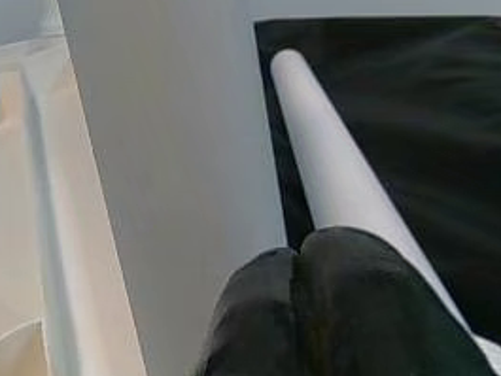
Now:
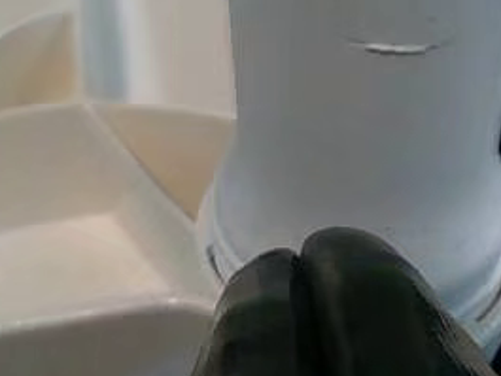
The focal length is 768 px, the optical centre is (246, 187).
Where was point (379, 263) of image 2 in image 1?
on the gripper
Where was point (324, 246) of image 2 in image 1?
on the gripper
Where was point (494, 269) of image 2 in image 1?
out of view
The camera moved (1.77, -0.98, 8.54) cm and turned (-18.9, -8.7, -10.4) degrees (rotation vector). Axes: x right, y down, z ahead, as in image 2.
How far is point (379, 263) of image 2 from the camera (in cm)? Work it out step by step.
Same point in image 1: it moves with the camera, so can't triangulate
Depth ~ 7.8 cm
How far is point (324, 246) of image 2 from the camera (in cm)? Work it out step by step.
Same point in image 1: it moves with the camera, so can't triangulate
Depth ~ 8.0 cm
